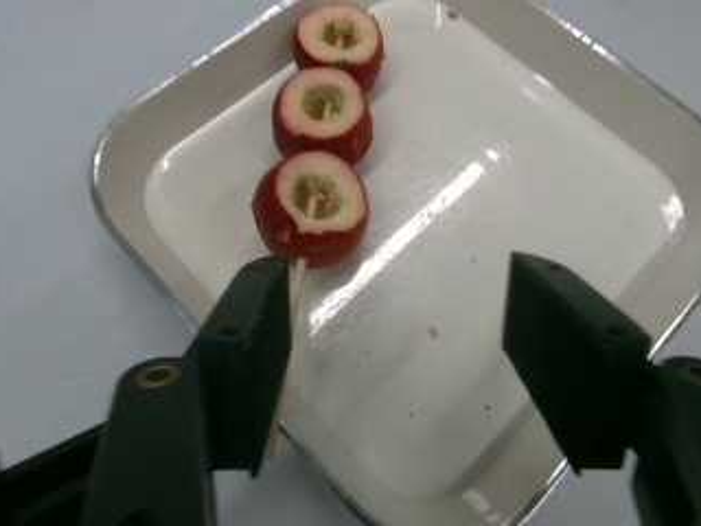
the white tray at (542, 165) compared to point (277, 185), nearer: point (277, 185)
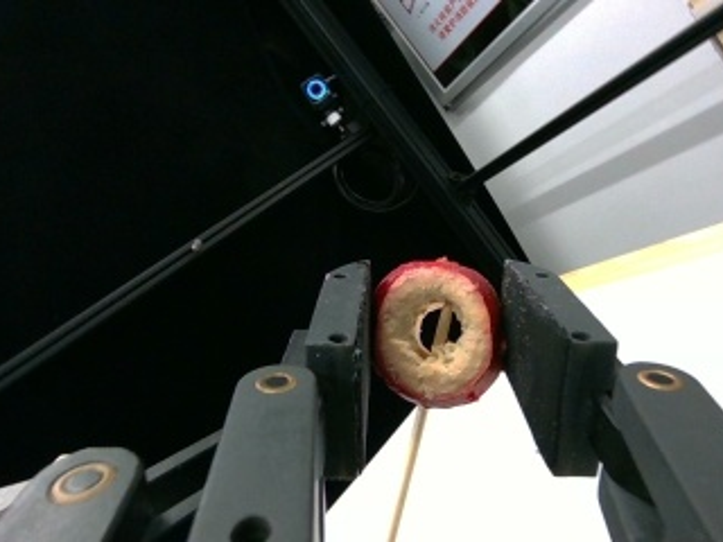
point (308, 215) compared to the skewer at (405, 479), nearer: the skewer at (405, 479)
